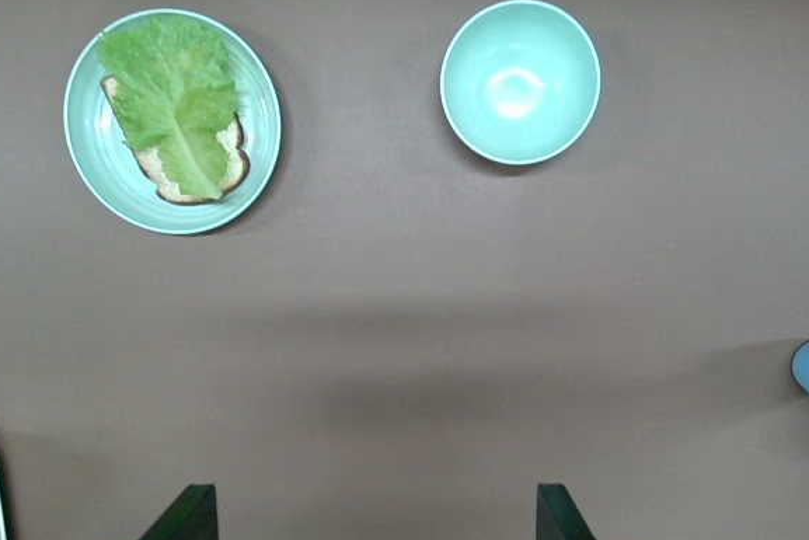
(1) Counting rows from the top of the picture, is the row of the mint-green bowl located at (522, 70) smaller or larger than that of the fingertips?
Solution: smaller
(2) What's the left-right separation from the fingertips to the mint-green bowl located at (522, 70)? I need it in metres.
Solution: right: 0.111 m
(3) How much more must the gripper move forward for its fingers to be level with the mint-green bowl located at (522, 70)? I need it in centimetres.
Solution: 35.9 cm
